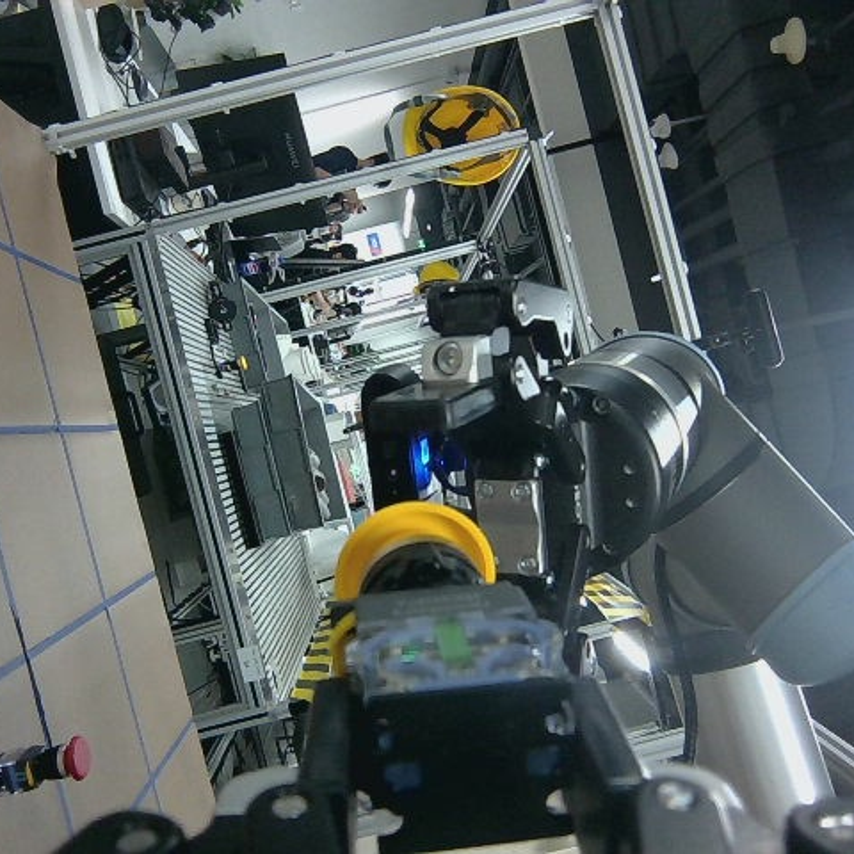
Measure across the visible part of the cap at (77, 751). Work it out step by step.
True span ≈ 4.0 cm
Opposite edges: (77, 735), (77, 780)
Span in pixels = 780 - 735 = 45 px
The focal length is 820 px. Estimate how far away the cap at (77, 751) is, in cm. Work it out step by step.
Distance from the camera = focal length · true span / span in pixels = 820 · 4.0 / 45 = 72.9 cm
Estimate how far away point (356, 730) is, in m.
0.135
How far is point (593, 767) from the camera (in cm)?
12.5
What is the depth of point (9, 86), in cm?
193.7
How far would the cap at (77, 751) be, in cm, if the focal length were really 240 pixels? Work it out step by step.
Distance from the camera = focal length · true span / span in pixels = 240 · 4.0 / 45 = 21.3 cm
